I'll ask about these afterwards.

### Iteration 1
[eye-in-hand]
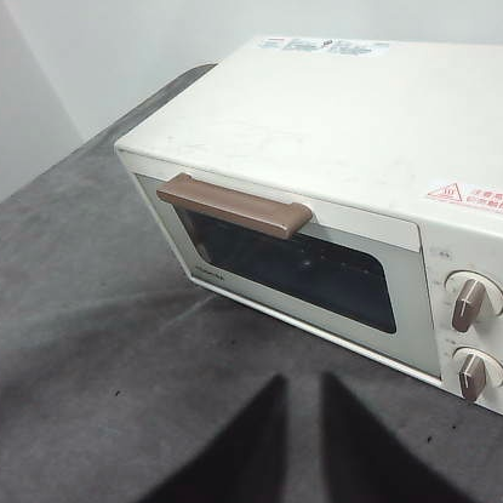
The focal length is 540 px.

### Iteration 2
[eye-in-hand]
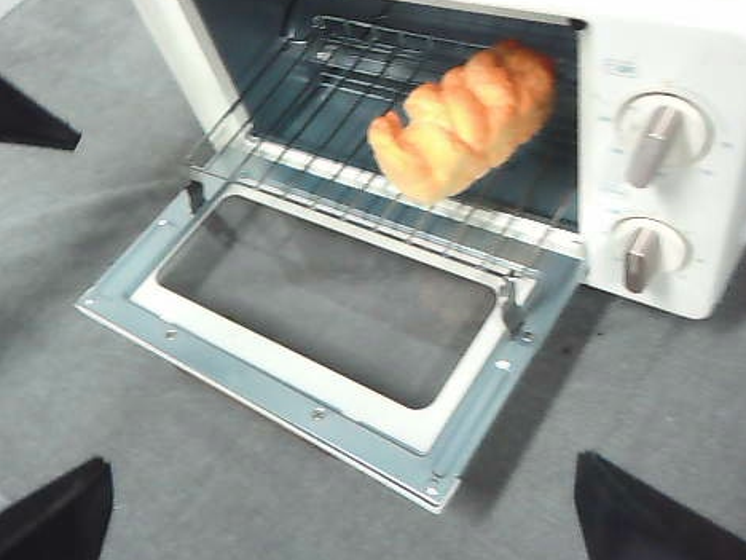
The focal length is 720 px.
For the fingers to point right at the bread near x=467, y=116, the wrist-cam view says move up.
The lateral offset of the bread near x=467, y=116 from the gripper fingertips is 6.5 cm right.
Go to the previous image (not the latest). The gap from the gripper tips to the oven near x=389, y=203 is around 21.8 cm.
